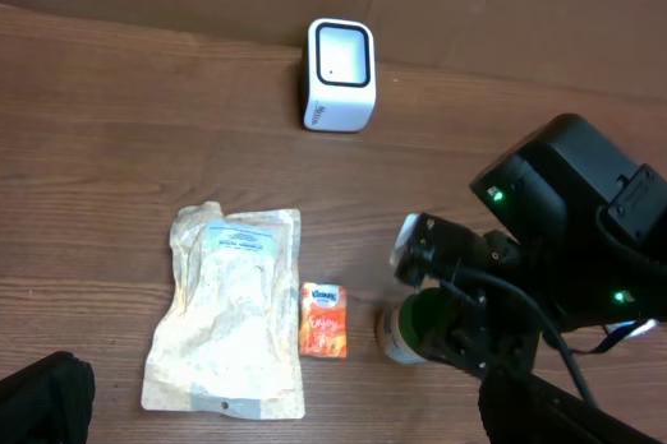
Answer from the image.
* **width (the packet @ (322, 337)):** 4.7 cm
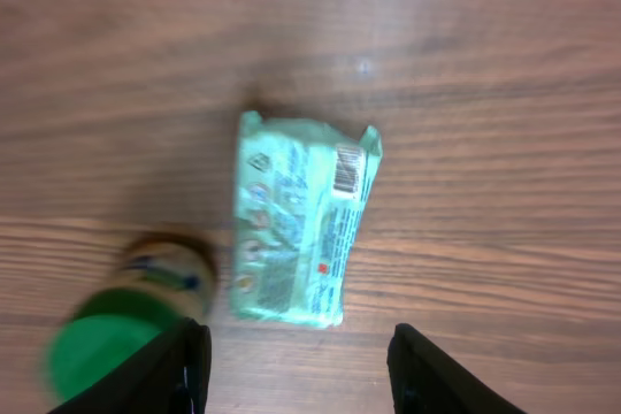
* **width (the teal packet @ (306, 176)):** 6.8 cm
